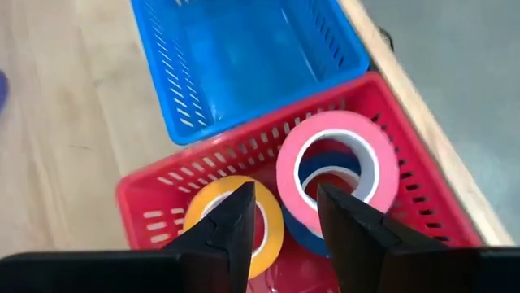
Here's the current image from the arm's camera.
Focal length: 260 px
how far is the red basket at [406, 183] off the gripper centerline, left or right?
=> 6.6 cm to the right.
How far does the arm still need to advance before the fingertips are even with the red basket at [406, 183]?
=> Around 3.0 cm forward.
